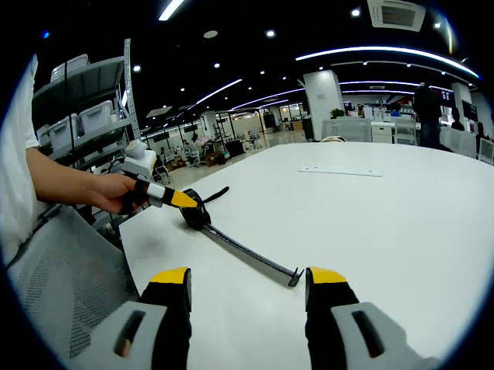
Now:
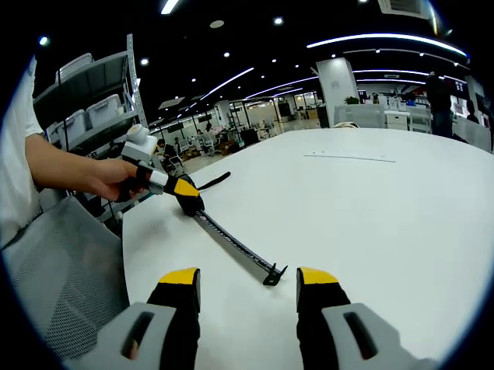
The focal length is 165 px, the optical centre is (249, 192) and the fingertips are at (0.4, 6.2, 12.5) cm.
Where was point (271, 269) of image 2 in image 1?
[293, 274]
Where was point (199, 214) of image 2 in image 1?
[207, 228]
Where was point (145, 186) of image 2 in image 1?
[146, 200]
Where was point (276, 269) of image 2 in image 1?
[296, 273]
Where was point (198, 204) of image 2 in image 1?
[206, 219]
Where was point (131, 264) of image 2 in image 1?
[138, 277]
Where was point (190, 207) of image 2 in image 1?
[196, 221]
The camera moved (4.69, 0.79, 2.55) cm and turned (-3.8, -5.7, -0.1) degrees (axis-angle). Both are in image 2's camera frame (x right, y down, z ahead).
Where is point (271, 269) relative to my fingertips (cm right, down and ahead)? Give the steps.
Same point in image 1: (293, 274)
Lens distortion: too large to triangulate
Estimated depth ≈ 14.2 cm
Right of the camera ≈ 2.1 cm
Down from the camera ≈ 7.2 cm
Offset = (right, down, depth) - fingertips = (2.1, 7.2, 14.2) - (0.4, 6.2, 12.5) = (1.7, 1.0, 1.7) cm
Between the fingers? no
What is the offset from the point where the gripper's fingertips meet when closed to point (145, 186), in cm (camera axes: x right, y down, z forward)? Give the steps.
Same point in image 1: (146, 200)
Lens distortion: too large to triangulate
Estimated depth ≈ 27.8 cm
Right of the camera ≈ -20.3 cm
Down from the camera ≈ -1.1 cm
Offset = (right, down, depth) - fingertips = (-20.3, -1.1, 27.8) - (0.4, 6.2, 12.5) = (-20.7, -7.3, 15.3) cm
Between the fingers? no
